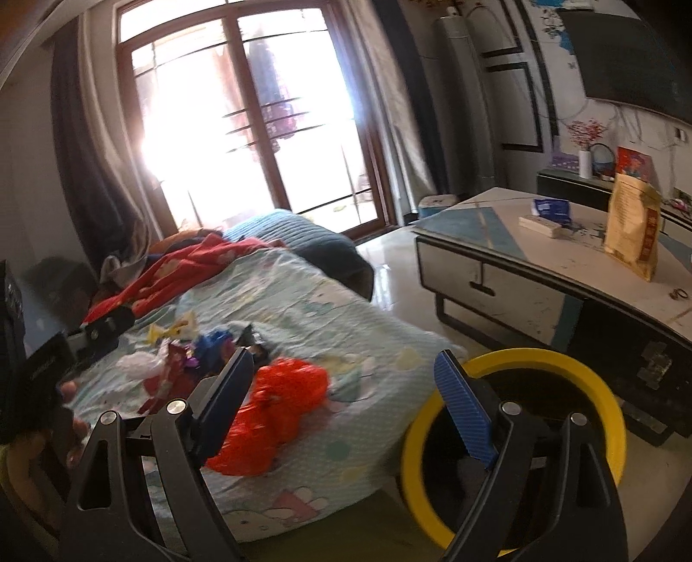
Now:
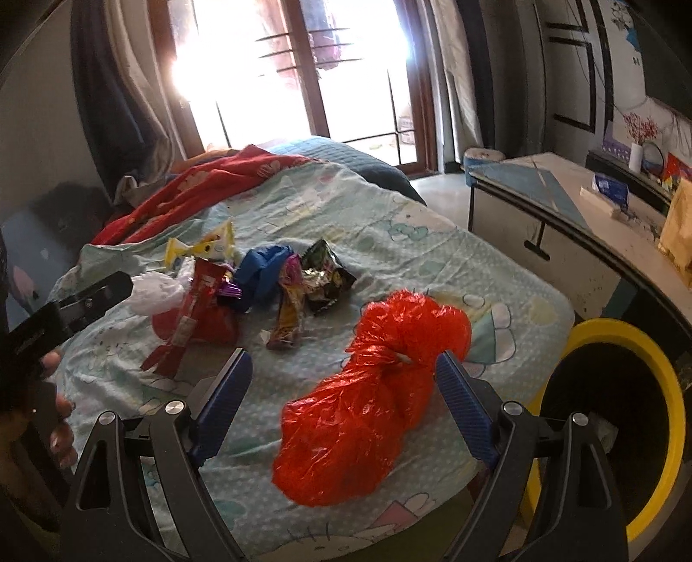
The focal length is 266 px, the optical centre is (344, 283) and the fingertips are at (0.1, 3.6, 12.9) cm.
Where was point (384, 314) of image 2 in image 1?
[266, 373]
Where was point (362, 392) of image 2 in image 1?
[253, 416]
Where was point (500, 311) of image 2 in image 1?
[369, 363]
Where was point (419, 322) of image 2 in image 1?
[287, 377]
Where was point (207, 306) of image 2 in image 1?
[178, 373]
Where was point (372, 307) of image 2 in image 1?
[262, 369]
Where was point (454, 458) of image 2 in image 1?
[323, 463]
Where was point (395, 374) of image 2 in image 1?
[271, 407]
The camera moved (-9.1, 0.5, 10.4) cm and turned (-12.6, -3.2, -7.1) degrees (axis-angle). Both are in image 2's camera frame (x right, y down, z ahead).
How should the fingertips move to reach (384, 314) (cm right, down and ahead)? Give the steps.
Match in image 1: (266, 373)
Lens distortion: too large to triangulate
Depth by eye ≈ 15.2 cm
Right of the camera = (x − centre x) × depth / focal length = (384 − 344) × 15.2 / 266 = 2.3 cm
Down from the camera = (y − centre y) × depth / focal length = (314 − 283) × 15.2 / 266 = 1.8 cm
From the fingertips = (right, down, depth) − fingertips = (2.3, 1.8, 15.2) − (0.1, 3.6, 12.9) = (2.2, -1.8, 2.3) cm
Would closing now pinch that exact spot? no
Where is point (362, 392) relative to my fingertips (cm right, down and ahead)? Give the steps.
Match in image 1: (253, 416)
Lens distortion: too large to triangulate
Depth by eye ≈ 12.2 cm
Right of the camera ≈ 0.9 cm
Down from the camera ≈ 5.3 cm
From the fingertips = (right, down, depth) − fingertips = (0.9, 5.3, 12.2) − (0.1, 3.6, 12.9) = (0.8, 1.7, -0.7) cm
Would closing now pinch that exact spot? maybe
